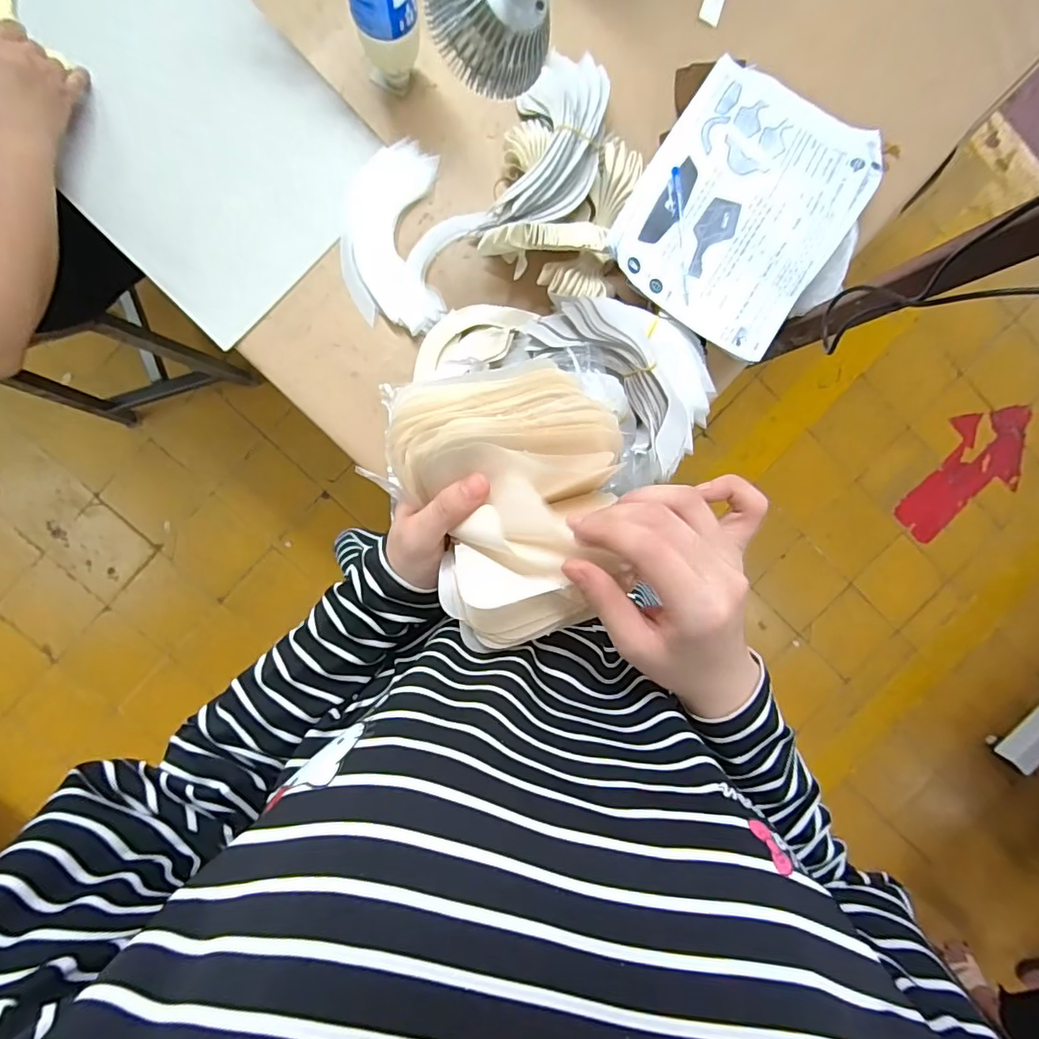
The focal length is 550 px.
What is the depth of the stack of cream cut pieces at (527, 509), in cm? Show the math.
Endpoints: (504, 367), (504, 649)
True size ≈ 15.0 cm
Size in the image = 649 - 367 = 282 px
Depth = focal length · true size / size in the image = 550 · 15.0 / 282 = 29.3 cm
